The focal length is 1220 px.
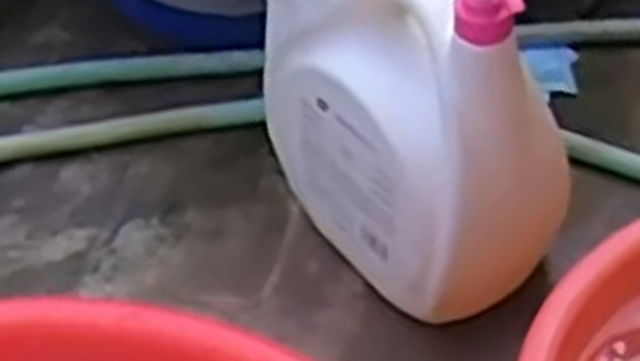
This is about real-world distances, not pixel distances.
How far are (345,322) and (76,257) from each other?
0.223 meters

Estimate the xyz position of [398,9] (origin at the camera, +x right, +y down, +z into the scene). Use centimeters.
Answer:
(5.1, -11.0, 79.0)

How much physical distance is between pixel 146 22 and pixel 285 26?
280mm

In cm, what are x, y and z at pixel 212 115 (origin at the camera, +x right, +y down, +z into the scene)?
(-9.1, -5.4, 104.3)

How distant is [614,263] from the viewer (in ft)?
2.533

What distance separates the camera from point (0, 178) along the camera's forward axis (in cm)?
103.4

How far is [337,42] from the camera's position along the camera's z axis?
820 mm

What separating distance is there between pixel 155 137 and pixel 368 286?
24.4 centimetres

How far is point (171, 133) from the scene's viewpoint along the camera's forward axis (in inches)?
41.28

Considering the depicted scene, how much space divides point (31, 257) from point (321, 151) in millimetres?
263

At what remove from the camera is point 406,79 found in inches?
30.72

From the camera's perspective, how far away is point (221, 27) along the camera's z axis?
3.604ft

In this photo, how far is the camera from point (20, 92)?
1.071 meters

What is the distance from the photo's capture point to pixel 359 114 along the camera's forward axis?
0.825 metres

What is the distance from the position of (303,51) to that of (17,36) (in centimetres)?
38.6

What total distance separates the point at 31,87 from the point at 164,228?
0.604 ft

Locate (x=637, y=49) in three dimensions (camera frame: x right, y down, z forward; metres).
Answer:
(0.277, -0.114, 1.054)

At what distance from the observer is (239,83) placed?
3.414 ft
